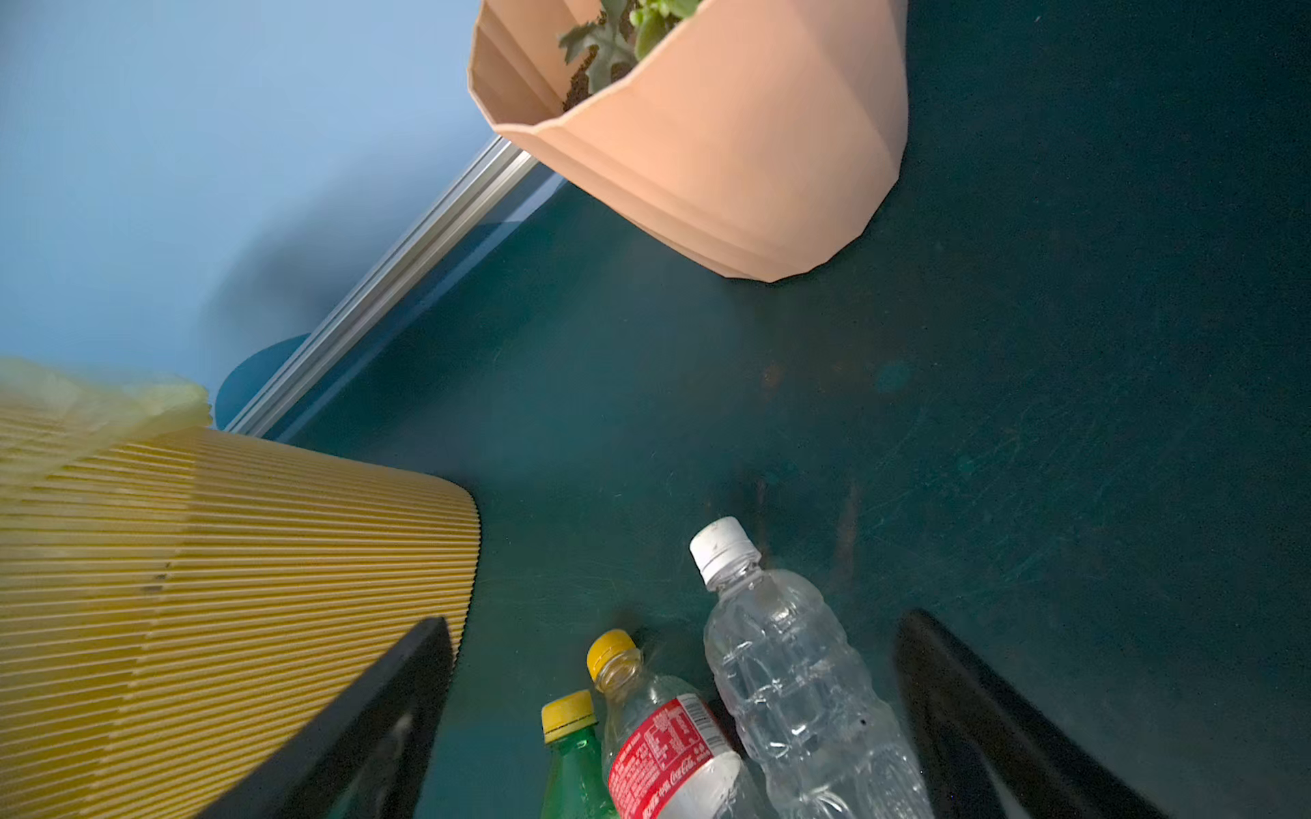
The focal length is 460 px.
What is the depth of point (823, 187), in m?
0.222
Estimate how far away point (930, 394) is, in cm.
23.7
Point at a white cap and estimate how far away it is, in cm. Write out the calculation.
Position in the image: (721, 547)
Endpoints: (696, 563), (746, 535)
Apparent span = sqrt((746 - 696)^2 + (563 - 535)^2) = 57 px
Physical span ≈ 3.0 cm
Depth = focal length * physical span / apparent span = 460 * 3.0 / 57 = 24.2 cm
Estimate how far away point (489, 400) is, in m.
0.460
